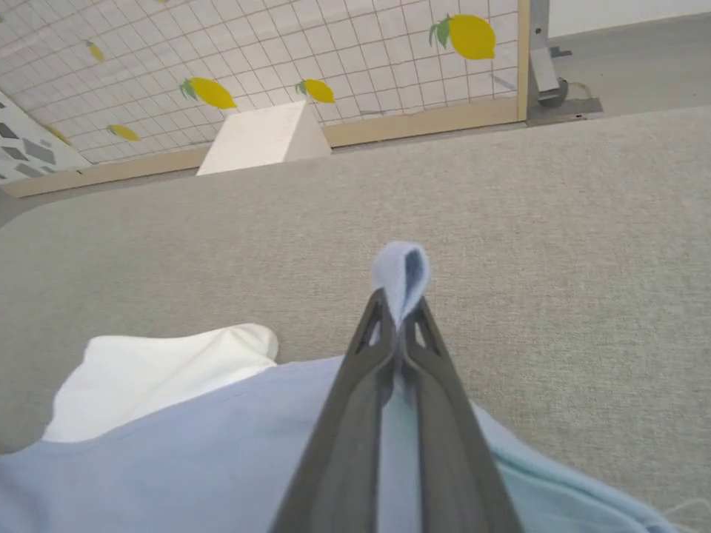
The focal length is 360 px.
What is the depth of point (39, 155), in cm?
108.2
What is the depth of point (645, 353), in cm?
17.0
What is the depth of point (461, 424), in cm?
6.3
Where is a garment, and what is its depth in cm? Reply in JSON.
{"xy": [169, 466], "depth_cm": 18.1}
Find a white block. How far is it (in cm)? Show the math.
Location: (264, 137)
Opposite edges: (212, 143), (321, 127)
Apparent size = √((321 - 212)² + (143 - 127)²) = 110 px
Physical size ≈ 25.0 cm
Depth = focal length × physical size / apparent size = 360 × 25.0 / 110 = 81.8 cm
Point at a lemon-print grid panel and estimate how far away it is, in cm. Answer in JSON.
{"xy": [280, 51], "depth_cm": 72.1}
